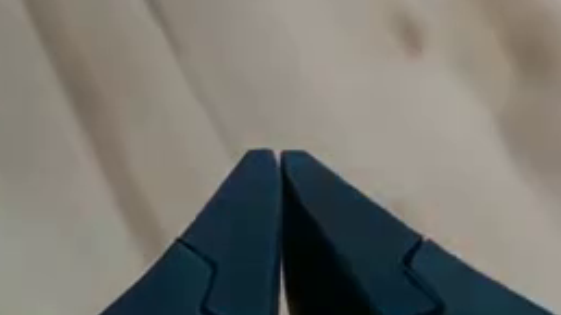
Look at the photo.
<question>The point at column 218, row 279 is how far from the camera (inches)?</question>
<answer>It's 2.6 in away.</answer>
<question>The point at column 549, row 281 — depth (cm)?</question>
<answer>That's 24.7 cm.</answer>
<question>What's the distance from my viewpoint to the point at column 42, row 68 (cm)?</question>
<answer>About 25.7 cm from the camera.</answer>
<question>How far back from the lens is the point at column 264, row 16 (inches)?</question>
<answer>Estimated at 10.6 in.</answer>
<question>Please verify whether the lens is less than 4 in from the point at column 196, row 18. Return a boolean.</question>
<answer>false</answer>
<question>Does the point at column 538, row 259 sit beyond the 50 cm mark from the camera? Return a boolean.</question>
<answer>false</answer>
